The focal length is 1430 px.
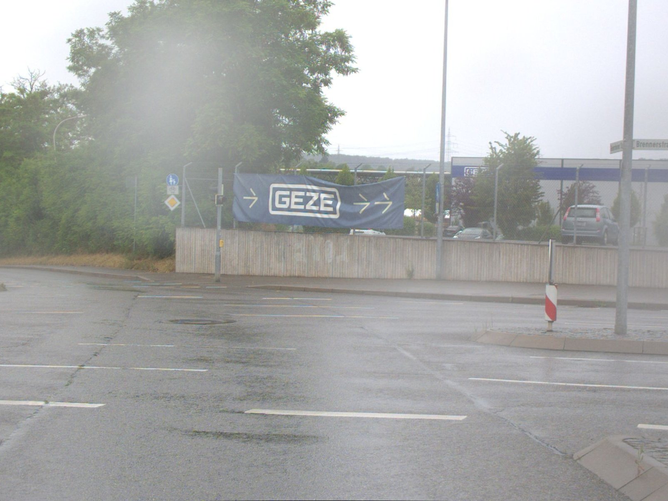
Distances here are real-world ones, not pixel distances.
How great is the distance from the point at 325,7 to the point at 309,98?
14.8ft

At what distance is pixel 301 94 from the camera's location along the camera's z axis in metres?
47.7

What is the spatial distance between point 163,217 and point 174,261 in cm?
191

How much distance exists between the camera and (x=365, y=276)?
41.8 metres

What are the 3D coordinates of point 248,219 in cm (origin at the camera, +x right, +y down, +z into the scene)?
(-272, -97, 4528)

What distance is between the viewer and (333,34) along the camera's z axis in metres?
51.1

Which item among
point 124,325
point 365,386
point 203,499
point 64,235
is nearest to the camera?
point 203,499

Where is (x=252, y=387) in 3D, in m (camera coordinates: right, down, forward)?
(-0.79, 1.31, 13.82)

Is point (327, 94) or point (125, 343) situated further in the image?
point (327, 94)

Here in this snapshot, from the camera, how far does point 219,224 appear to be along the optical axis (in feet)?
159

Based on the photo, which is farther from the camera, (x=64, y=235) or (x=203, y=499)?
(x=64, y=235)

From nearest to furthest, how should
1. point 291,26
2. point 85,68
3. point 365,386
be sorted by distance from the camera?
point 365,386 → point 291,26 → point 85,68

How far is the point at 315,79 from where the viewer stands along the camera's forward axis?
48.6m

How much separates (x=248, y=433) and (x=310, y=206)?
1294 inches

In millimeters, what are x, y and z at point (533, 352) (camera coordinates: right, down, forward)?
(2811, 1436, 20191)

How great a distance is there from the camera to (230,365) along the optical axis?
16339 millimetres

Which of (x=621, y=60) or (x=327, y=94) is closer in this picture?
(x=621, y=60)

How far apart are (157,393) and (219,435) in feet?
8.51

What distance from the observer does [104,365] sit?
16162 millimetres

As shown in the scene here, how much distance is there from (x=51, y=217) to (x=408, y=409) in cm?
6958

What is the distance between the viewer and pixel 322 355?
1773 cm

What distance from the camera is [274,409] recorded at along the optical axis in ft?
40.2

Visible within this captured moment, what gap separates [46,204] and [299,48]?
33.1 metres
